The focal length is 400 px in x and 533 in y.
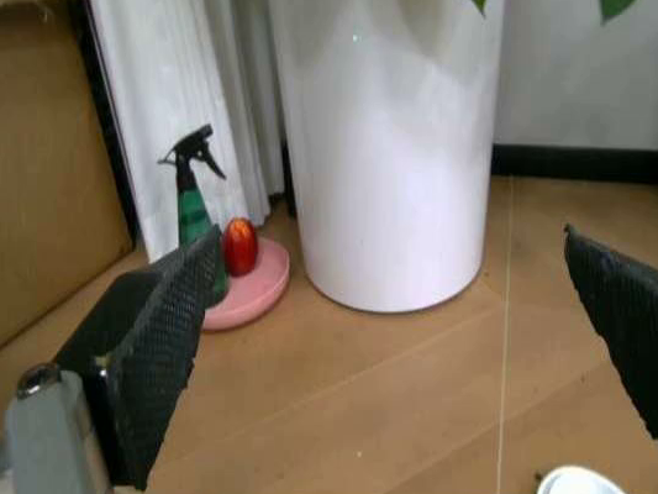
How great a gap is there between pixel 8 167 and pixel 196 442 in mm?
491

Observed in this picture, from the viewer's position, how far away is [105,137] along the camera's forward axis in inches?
32.50

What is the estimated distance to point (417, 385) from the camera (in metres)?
0.526

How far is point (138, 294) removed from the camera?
91 mm

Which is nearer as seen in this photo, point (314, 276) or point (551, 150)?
point (314, 276)

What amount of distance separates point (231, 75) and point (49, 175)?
0.350m

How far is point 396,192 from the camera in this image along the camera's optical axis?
55.5 cm

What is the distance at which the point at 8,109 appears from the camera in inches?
26.23

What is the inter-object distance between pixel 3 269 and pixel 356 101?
62.5 cm

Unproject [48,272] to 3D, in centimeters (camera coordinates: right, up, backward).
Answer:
(-51.2, -3.4, -74.9)

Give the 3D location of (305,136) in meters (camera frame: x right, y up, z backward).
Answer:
(-0.035, 0.126, -0.605)

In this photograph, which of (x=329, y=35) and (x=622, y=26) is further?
(x=622, y=26)

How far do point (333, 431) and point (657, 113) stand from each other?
0.854 metres

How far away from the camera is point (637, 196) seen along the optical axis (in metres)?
0.815

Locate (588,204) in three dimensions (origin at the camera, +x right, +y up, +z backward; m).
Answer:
(0.553, 0.068, -0.817)

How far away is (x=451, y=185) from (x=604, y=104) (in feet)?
1.775

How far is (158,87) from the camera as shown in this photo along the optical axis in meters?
0.688

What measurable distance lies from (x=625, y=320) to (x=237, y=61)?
2.579 ft

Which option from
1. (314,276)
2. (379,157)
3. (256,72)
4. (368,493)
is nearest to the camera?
(368,493)

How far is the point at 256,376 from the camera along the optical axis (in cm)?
58.0

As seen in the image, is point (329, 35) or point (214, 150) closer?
point (329, 35)

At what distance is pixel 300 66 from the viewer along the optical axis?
0.561 m

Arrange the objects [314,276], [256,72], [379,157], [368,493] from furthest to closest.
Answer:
1. [256,72]
2. [314,276]
3. [379,157]
4. [368,493]
